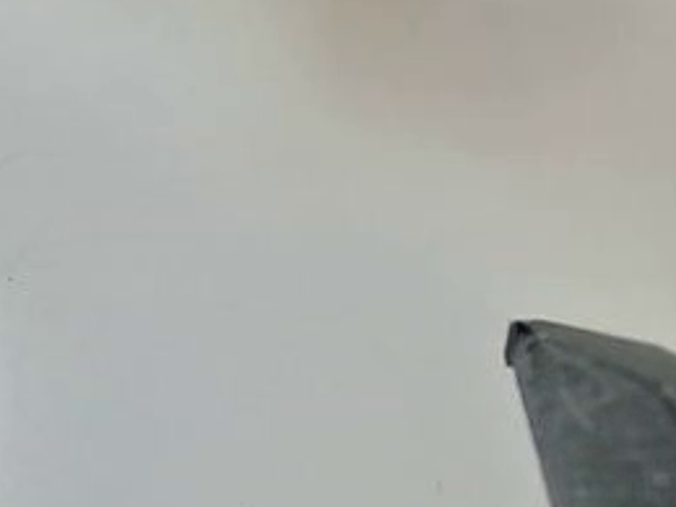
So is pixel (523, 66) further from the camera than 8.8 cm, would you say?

Yes.

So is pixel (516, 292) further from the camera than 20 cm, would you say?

No.

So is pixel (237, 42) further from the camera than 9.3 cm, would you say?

Yes.

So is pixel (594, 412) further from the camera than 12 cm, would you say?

No.

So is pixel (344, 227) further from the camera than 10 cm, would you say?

Yes.

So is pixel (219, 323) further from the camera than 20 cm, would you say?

No.

